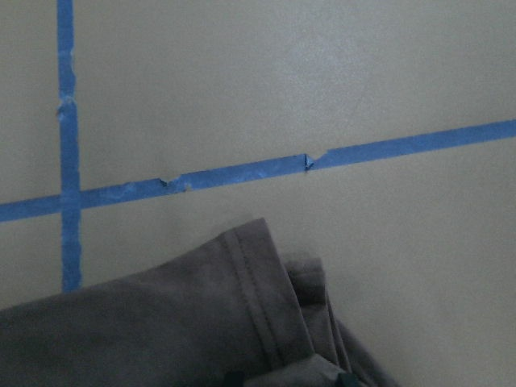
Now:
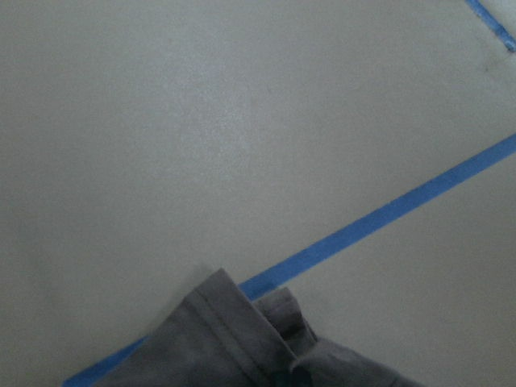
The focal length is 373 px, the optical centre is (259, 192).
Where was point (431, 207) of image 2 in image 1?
out of view
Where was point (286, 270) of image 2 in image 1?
[387, 152]
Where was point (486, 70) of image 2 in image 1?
out of view
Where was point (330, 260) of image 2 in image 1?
[432, 156]
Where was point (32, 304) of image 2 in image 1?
[168, 115]
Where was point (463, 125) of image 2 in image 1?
out of view
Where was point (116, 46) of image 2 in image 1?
out of view
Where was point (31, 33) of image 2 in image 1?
out of view
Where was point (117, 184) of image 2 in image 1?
[256, 42]
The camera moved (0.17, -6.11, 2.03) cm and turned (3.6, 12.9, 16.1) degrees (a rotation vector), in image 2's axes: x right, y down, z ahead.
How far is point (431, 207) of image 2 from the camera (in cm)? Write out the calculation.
Same point in image 1: out of view, so can't triangulate
Depth by eye ≈ 21.4 cm
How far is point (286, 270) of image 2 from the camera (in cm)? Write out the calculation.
Same point in image 1: (387, 152)
Lens distortion: small
With the camera's turn undone = (387, 152) rotated by (-3.6, -12.9, -16.1) degrees = (287, 156)
Shift in y = 156 - 270 = -114 px
Pixels from centre = 156 - 192 = -36 px
Depth = (focal length * move down - pixels from centre * move ahead) / shift = (373 * (-6.11) - (-36) * 2.03) / (-114) = (-2279.03 - (-73.08)) / (-114) = -2205.95 / (-114) = 19.4 cm
